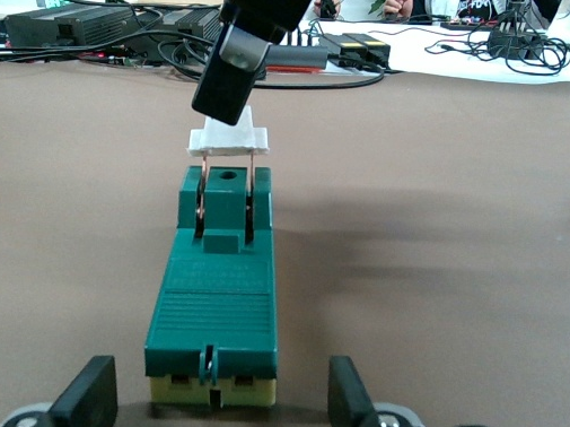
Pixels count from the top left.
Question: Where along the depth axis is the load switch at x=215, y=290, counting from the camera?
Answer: The depth is 16.0 cm.

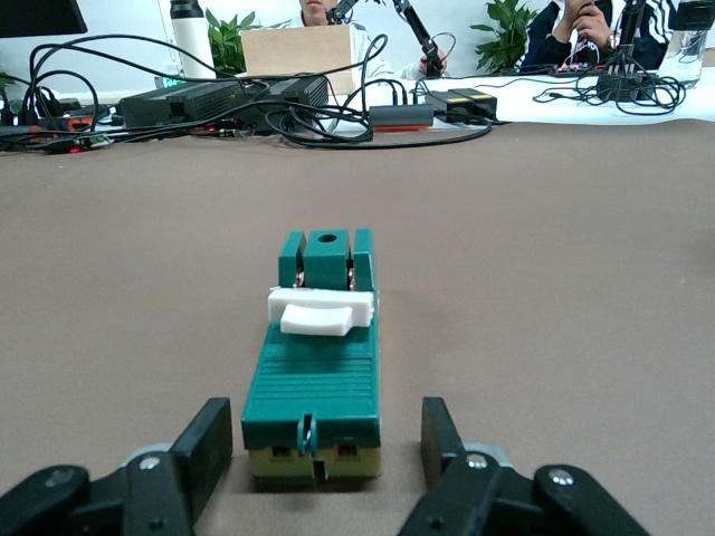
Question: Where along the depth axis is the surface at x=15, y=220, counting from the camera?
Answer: The depth is 37.5 cm.

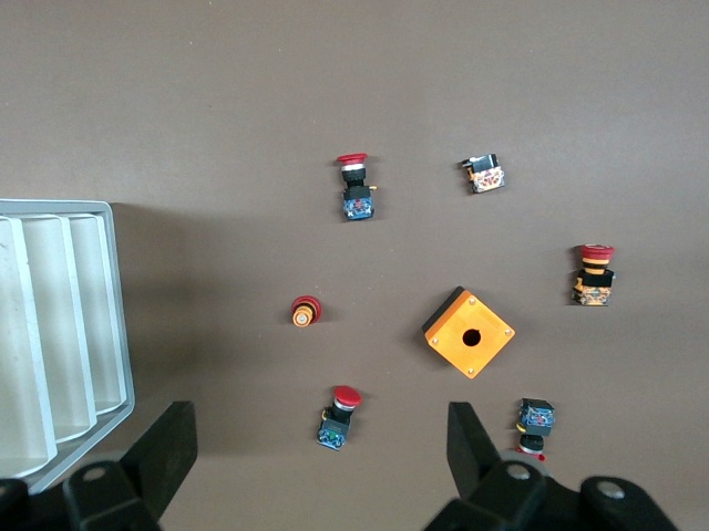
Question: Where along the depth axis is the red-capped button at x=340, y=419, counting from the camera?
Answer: The depth is 56.2 cm.

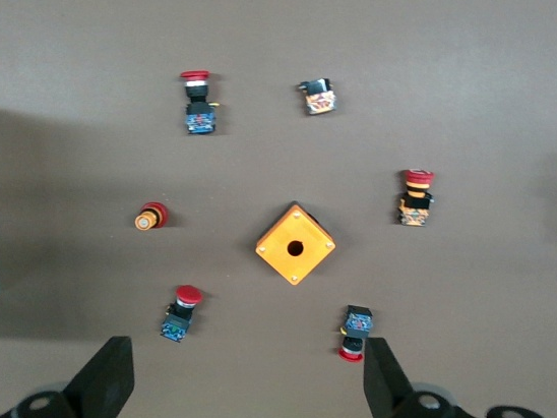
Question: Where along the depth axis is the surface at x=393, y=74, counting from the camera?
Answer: The depth is 52.1 cm.

